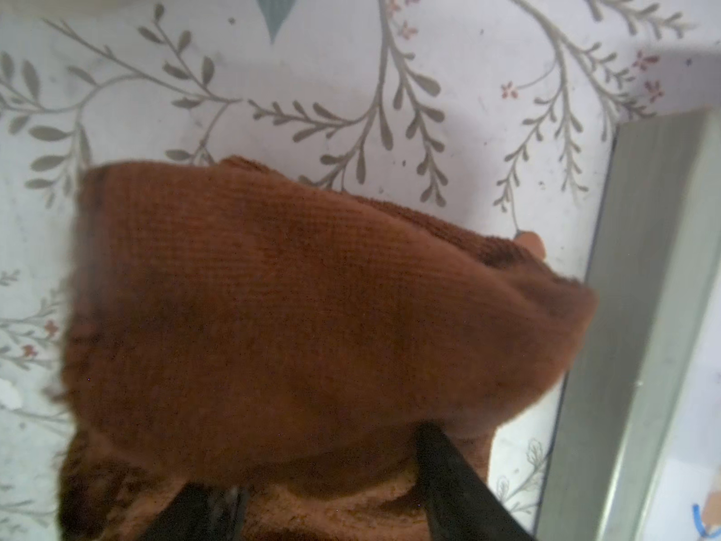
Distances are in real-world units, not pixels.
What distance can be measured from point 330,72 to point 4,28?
81 millimetres

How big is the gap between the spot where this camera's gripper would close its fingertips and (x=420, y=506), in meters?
0.03

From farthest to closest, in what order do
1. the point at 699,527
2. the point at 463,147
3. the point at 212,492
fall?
1. the point at 699,527
2. the point at 463,147
3. the point at 212,492

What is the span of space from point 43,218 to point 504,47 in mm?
138

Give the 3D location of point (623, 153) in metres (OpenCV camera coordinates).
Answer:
(0.081, -0.034, 0.099)

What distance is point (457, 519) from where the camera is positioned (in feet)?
0.23

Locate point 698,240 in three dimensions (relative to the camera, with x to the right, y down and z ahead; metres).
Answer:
(0.095, -0.008, 0.092)

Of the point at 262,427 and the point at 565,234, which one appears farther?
the point at 565,234

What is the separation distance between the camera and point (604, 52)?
0.09 meters

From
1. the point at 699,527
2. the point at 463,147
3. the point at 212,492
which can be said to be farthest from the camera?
the point at 699,527

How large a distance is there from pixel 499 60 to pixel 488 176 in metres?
0.03

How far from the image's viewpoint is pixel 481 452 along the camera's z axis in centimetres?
10.1

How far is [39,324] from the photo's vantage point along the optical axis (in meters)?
0.09

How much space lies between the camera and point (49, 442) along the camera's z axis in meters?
0.10

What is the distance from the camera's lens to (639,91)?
9.5 cm

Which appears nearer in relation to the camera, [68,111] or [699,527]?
[68,111]

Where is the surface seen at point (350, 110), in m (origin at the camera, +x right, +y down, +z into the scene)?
(-0.003, -0.042, 0.085)

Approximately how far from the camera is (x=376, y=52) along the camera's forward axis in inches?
3.24

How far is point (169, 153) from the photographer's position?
0.08 metres

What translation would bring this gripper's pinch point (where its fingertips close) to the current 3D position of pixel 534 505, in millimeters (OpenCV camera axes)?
(77, 40, 33)

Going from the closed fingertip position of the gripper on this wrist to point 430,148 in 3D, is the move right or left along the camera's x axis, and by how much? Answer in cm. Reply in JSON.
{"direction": "right", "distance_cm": 2.7}

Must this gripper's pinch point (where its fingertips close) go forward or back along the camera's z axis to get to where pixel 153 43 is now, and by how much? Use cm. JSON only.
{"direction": "back", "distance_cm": 2.1}

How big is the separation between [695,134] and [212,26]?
0.427 ft

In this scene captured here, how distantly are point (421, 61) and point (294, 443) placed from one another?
0.345 ft

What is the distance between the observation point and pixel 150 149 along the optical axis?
8.0cm

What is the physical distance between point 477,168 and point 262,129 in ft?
0.21

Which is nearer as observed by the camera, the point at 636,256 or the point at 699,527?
the point at 636,256
